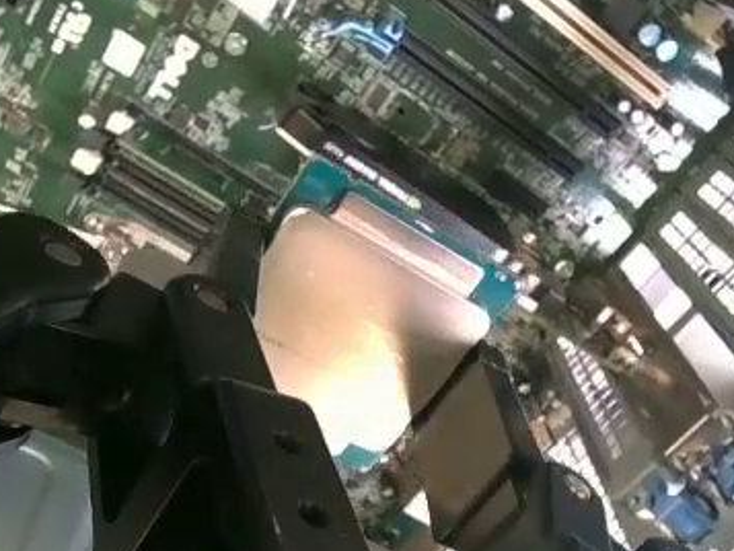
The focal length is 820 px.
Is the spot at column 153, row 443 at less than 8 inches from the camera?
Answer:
Yes.
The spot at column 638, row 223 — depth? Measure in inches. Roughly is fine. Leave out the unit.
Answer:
14
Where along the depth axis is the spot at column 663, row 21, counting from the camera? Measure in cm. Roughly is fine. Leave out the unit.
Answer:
31
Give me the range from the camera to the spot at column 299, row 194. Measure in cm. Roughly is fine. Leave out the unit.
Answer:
13
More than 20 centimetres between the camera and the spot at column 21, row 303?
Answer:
No.
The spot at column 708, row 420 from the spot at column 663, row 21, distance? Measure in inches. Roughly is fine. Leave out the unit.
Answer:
6
